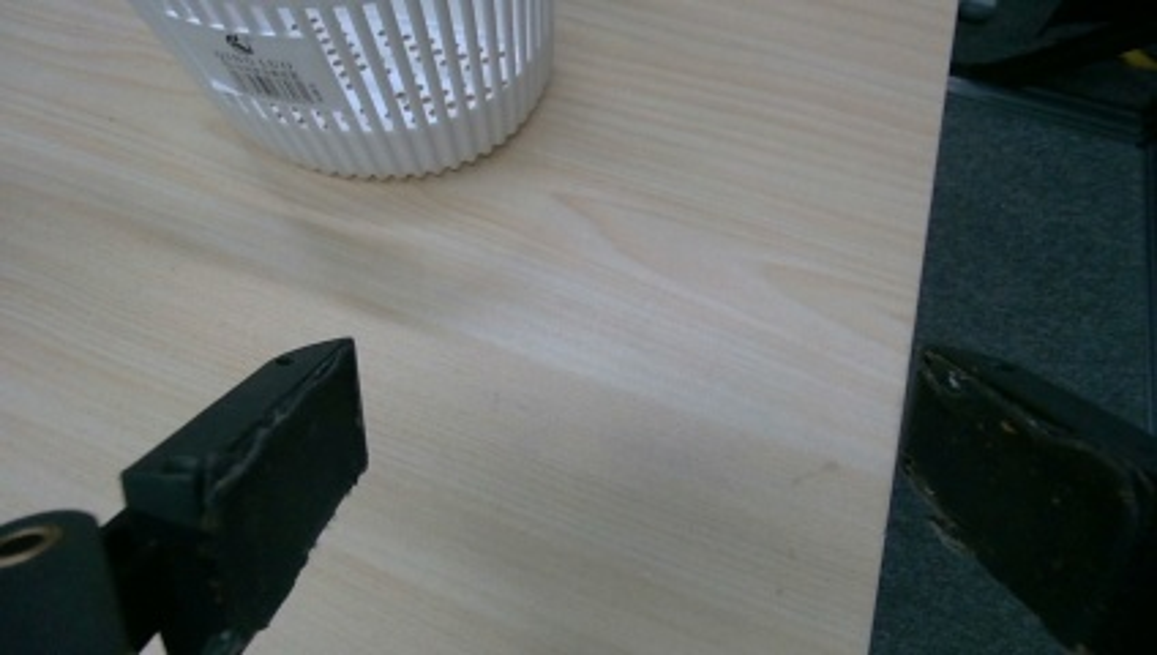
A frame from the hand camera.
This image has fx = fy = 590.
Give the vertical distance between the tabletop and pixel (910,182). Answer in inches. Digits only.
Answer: 0.0
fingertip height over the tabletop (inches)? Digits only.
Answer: 3.7
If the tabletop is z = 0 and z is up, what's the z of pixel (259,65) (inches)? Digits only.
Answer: 2.5
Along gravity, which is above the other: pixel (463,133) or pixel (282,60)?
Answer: pixel (282,60)
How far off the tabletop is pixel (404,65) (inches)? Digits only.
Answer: 2.4
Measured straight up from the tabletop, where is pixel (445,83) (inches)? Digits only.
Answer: 1.8
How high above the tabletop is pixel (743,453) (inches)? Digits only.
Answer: 0.0
